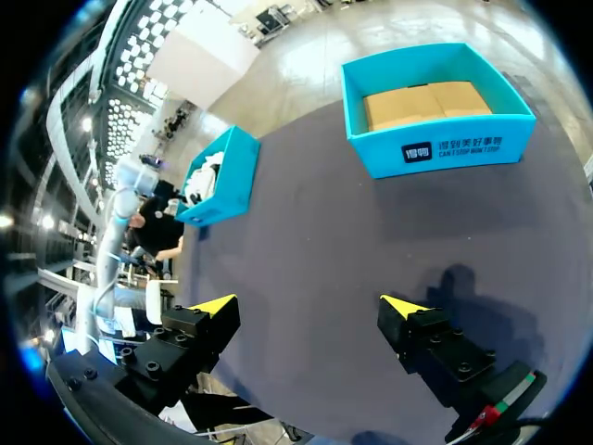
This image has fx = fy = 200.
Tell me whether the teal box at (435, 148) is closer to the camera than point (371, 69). yes
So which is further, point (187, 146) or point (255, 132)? point (187, 146)
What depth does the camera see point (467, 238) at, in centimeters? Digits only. 26.7
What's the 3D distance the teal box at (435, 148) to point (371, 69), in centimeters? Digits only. 30.3
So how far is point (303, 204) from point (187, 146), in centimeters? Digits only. 577.9
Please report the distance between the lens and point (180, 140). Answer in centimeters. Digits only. 534.9
